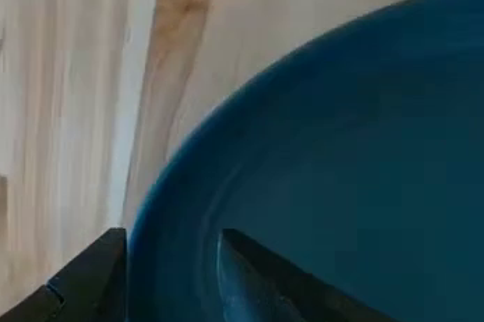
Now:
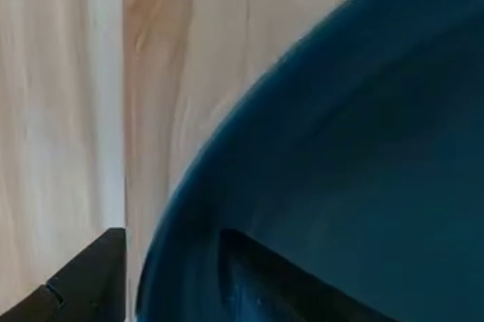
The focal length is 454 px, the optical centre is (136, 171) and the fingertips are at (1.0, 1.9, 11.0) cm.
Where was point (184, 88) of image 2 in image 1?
[187, 94]
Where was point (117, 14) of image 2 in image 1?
[146, 33]
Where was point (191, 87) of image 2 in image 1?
[192, 94]
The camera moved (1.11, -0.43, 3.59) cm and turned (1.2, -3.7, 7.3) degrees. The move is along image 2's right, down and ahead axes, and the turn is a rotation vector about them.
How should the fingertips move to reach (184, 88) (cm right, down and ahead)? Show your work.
Same point in image 1: (187, 94)
Lens distortion: small
Corrected for the turn = (187, 94) rotated by (-1.2, 3.7, -7.3) degrees = (207, 95)
Parallax in x = 207 - 184 = 23 px
Pixels from centre = 207 - 136 = 71 px
Depth = (focal length * move right - pixels from centre * move ahead) / parallax = (454 * 1.11 - 71 * 3.59) / 23 = (503.94 - 254.89) / 23 = 249.05 / 23 = 10.8 cm
Right of the camera = (x - centre x) * depth / focal length = (184 - 136) * 10.8 / 454 = 1.1 cm
Down from the camera = (y - centre y) * depth / focal length = (88 - 171) * 10.8 / 454 = -2.0 cm
Offset = (right, down, depth) - fingertips = (1.1, -2.0, 10.8) - (1.0, 1.9, 11.0) = (0.1, -3.9, -0.2) cm
Is that point where the fingertips would close? no
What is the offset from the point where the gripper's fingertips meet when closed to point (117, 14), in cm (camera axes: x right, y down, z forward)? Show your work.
Same point in image 1: (146, 33)
Lens distortion: small
Corrected for the turn = (146, 33) rotated by (-1.2, 3.7, -7.3) degrees = (158, 41)
Parallax in x = 158 - 117 = 41 px
Pixels from centre = 158 - 136 = 22 px
Depth = (focal length * move right - pixels from centre * move ahead) / parallax = (454 * 1.11 - 22 * 3.59) / 41 = (503.94 - 78.98) / 41 = 424.96 / 41 = 10.4 cm
Right of the camera = (x - centre x) * depth / focal length = (117 - 136) * 10.4 / 454 = -0.4 cm
Down from the camera = (y - centre y) * depth / focal length = (14 - 171) * 10.4 / 454 = -3.6 cm
Offset = (right, down, depth) - fingertips = (-0.4, -3.6, 10.4) - (1.0, 1.9, 11.0) = (-1.4, -5.5, -0.6) cm
Is that point where the fingertips would close? no
